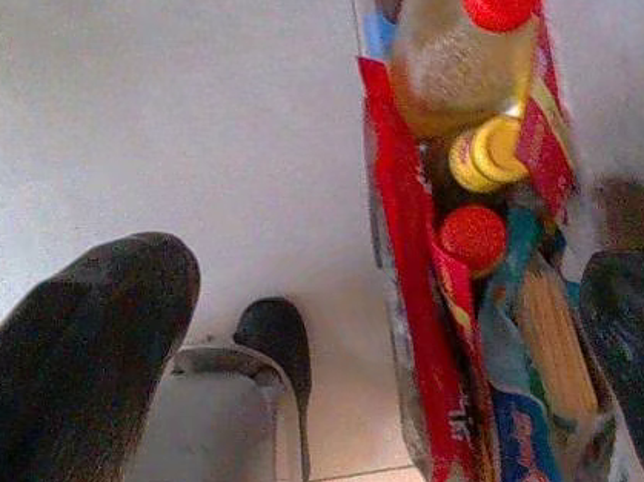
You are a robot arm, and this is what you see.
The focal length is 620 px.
- Please estimate how far point (119, 462) lies from point (14, 207). Use m.
- 0.632 meters
- How much distance separates the camera from point (303, 161) in m?
- 0.626 meters
- please estimate depth for point (302, 51)
Use m.
- 0.632 meters
